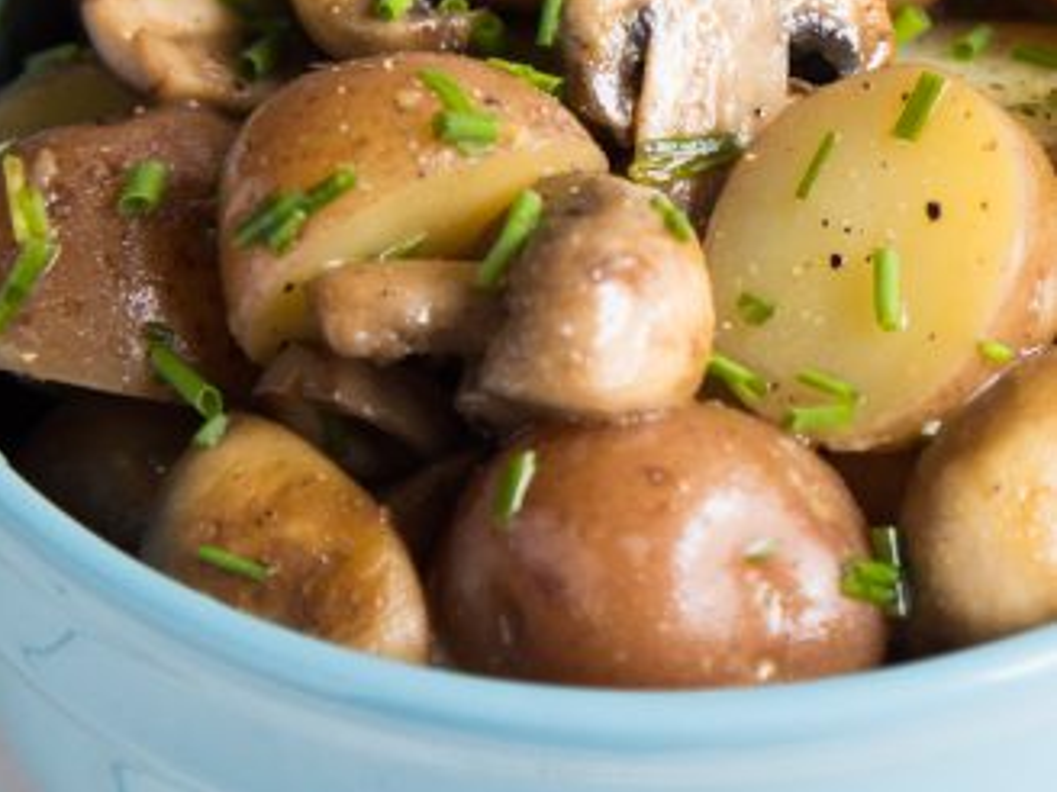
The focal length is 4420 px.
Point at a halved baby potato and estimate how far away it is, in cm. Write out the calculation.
Position in the image: (375, 175)
Endpoints: (220, 255), (552, 98)
Apparent size = sqrt((552 - 220)**2 + (255 - 98)**2) = 367 px
True size ~ 3.9 cm
Distance from the camera = focal length * true size / apparent size = 4420 * 3.9 / 367 = 47.0 cm
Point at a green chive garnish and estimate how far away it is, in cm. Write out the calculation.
Position in the image: (291, 210)
Endpoints: (236, 243), (356, 175)
Apparent size = sqrt((356 - 236)**2 + (243 - 175)**2) = 138 px
True size ~ 1.5 cm
Distance from the camera = focal length * true size / apparent size = 4420 * 1.5 / 138 = 48.0 cm
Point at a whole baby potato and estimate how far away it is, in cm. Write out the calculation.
Position in the image: (659, 558)
Endpoints: (436, 565), (868, 555)
Apparent size = sqrt((868 - 436)**2 + (565 - 555)**2) = 432 px
True size ~ 4.4 cm
Distance from the camera = focal length * true size / apparent size = 4420 * 4.4 / 432 = 45.0 cm
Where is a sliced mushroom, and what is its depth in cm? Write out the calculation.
Position in the image: (710, 27)
Endpoints: (565, 46), (884, 1)
Apparent size = sqrt((884 - 565)**2 + (46 - 1)**2) = 322 px
True size ~ 3.6 cm
Distance from the camera = focal length * true size / apparent size = 4420 * 3.6 / 322 = 49.4 cm
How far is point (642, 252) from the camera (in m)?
0.451
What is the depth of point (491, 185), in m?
0.472
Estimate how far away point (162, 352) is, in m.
0.486
